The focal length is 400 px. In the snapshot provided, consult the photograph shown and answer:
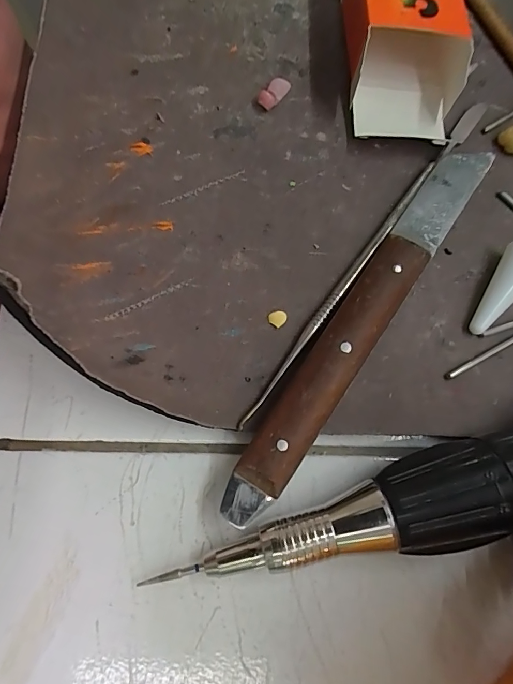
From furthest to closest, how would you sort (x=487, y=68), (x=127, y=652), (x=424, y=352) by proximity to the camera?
(x=487, y=68) > (x=424, y=352) > (x=127, y=652)

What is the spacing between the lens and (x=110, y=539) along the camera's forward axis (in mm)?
117

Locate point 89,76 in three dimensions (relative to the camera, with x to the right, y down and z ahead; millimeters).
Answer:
(-62, -99, 149)

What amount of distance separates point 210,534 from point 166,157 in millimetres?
128

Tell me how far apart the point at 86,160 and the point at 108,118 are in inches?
0.77

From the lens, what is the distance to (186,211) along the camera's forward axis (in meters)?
0.139

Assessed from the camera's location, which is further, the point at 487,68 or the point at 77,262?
the point at 487,68

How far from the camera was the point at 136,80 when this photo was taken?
0.497 feet

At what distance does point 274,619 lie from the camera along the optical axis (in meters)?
0.115

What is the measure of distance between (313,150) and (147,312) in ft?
0.279

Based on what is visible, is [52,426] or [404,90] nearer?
[52,426]

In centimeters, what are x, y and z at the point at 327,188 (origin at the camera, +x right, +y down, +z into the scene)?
(2.6, -5.6, 14.7)

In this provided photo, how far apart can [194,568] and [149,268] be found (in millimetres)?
93

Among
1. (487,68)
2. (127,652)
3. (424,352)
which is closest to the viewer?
(127,652)

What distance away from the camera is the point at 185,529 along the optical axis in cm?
11.9

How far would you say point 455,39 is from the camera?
135 mm

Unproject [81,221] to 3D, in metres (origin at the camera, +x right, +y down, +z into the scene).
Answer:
(-0.059, -0.041, 0.135)

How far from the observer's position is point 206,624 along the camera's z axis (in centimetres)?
11.3

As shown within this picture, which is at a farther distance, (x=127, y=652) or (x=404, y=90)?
(x=404, y=90)

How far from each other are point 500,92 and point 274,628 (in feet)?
0.686

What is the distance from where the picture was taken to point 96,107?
0.146 metres

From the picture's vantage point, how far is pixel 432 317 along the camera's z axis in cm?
13.7

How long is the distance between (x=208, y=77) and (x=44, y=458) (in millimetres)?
147
